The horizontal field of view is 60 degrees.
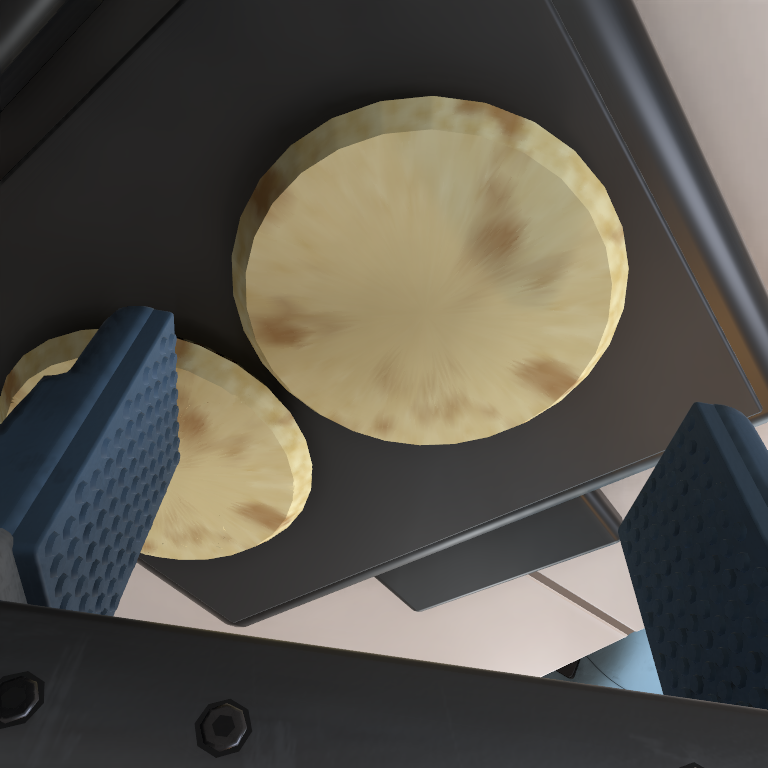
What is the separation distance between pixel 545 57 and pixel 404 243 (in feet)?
0.159

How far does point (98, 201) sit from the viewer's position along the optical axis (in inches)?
6.58

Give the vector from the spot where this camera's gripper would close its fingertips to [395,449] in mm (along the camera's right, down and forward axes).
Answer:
(-3, 12, 82)

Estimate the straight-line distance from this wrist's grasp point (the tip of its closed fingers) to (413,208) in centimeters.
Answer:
5.2

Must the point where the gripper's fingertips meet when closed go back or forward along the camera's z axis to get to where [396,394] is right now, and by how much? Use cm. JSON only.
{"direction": "forward", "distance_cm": 5.1}

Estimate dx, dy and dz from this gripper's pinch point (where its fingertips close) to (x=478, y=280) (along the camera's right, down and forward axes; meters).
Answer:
(0.016, -0.034, 0.028)

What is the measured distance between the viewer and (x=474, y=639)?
1.180 ft

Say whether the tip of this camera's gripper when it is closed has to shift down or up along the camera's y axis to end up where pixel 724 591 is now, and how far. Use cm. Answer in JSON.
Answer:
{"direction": "down", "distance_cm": 2.3}

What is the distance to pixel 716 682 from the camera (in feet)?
0.335

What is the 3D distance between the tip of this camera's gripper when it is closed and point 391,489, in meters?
0.098

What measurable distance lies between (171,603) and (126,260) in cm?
24.2

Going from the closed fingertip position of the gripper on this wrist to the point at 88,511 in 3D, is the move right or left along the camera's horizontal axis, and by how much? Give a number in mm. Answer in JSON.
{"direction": "left", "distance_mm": 46}

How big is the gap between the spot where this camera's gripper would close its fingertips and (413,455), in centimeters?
8.4

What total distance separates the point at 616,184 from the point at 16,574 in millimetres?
142

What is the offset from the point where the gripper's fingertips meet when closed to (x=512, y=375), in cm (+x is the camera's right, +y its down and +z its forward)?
(2.7, -1.2, 4.4)

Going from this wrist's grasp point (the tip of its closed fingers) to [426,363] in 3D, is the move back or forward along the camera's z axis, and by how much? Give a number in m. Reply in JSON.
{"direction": "forward", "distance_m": 0.044}

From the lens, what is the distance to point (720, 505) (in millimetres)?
109

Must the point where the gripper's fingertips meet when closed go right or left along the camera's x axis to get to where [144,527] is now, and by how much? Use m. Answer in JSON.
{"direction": "left", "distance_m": 0.050}

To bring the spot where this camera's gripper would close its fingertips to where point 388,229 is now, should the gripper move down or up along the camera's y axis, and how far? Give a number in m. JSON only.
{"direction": "up", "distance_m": 0.045}

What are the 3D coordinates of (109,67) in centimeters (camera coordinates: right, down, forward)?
(-6.2, -7.1, 15.0)
